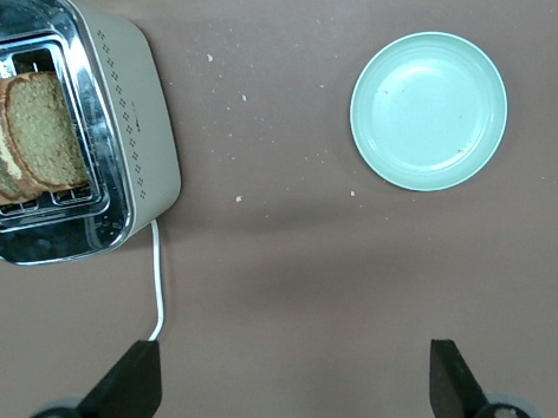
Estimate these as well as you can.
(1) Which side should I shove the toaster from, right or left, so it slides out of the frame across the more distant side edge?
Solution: Left
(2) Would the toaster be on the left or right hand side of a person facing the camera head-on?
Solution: Right
